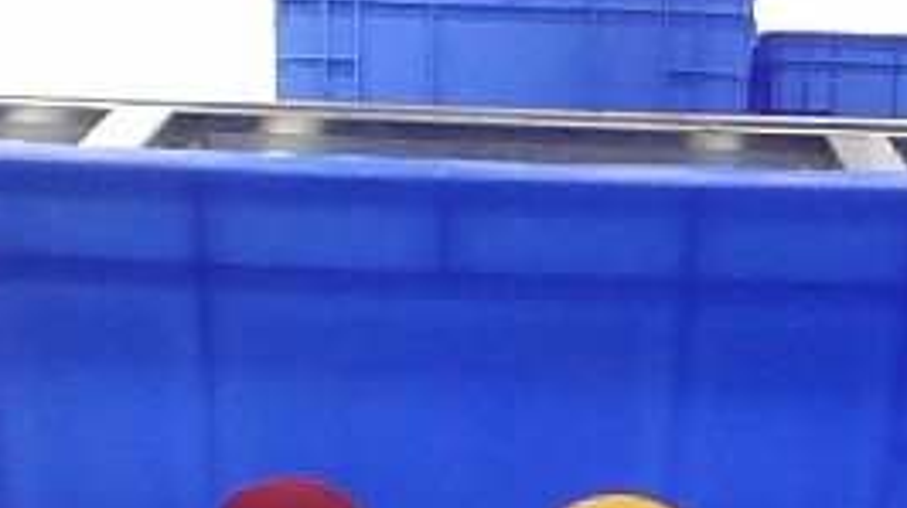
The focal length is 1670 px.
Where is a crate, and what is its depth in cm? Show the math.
Pixel: (366, 32)
Edge pixels: (279, 30), (752, 47)
Span in the image = √((752 - 279)² + (47 - 30)²) = 473 px
True span ≈ 34.5 cm
Distance from the camera = focal length · true span / span in the image = 1670 · 34.5 / 473 = 121.8 cm
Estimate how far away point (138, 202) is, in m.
0.447
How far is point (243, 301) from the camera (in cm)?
45.7
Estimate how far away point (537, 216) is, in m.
0.444
